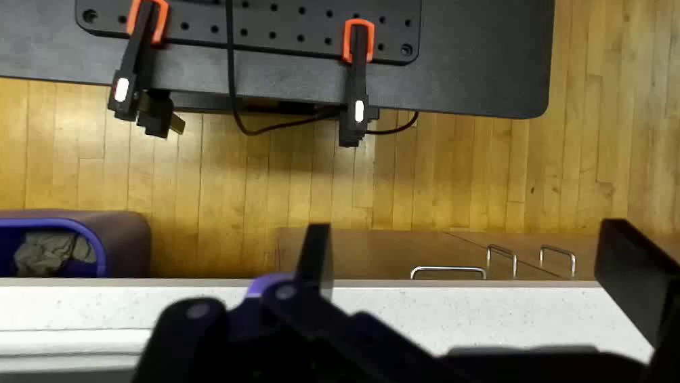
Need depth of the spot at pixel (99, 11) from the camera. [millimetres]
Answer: The depth is 449 mm.
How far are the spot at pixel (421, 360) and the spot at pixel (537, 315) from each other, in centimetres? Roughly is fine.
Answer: Straight line: 51 cm.
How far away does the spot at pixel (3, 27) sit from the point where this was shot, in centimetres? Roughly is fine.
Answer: Somewhere near 45 cm.
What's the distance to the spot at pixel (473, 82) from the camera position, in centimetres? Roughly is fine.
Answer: Looks like 50 cm.
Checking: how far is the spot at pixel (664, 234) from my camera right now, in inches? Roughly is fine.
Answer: It's about 61 in away.
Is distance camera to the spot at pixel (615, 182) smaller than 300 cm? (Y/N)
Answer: Y
